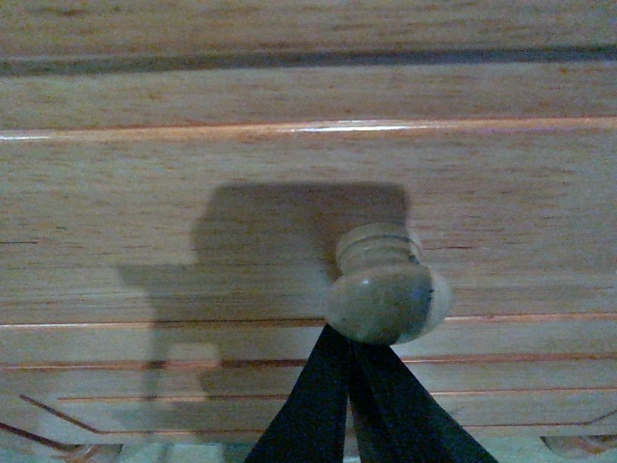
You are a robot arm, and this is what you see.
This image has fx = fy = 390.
The round wooden knob near x=388, y=294 or the spot at pixel x=570, y=312, which one's closer?
round wooden knob near x=388, y=294
How much is the distance from the round wooden knob near x=388, y=294 to the spot at pixel x=570, y=312? In inches, please.
2.8
The spot at pixel x=580, y=271 is how far from the camera? In inches, please.
3.6
Estimate the camera's range to the spot at pixel x=353, y=356. In inches, please.
3.1
How much is the distance from the spot at pixel x=353, y=356 to the spot at pixel x=204, y=338? In inches, please.
2.3
Is the spot at pixel x=380, y=147 nearer than 1 inch to the camera or not? Return a boolean.
False
